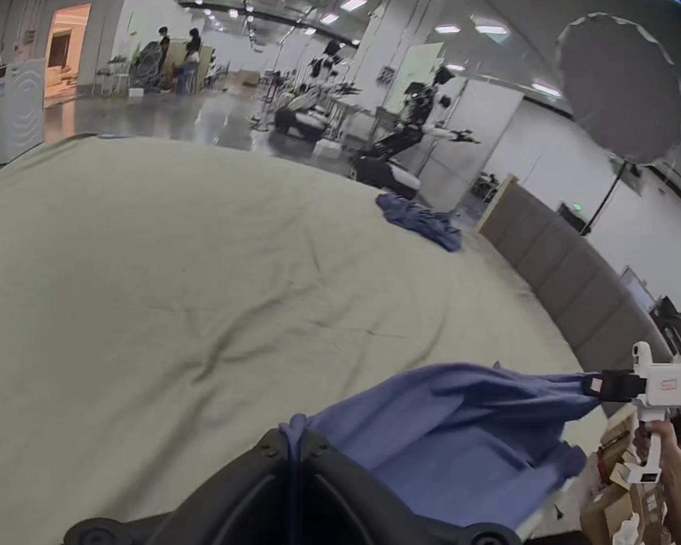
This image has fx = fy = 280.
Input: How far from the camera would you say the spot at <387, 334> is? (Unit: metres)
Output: ~0.406 metres
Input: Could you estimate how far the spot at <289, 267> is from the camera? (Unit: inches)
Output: ~17.0 inches
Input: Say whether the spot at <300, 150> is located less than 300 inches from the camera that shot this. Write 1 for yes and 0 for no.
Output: 1
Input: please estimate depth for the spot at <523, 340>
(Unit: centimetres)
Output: ~64.6 centimetres
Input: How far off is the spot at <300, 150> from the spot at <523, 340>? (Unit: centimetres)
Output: ~315.2 centimetres
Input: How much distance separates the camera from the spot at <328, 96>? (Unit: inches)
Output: ~138.7 inches
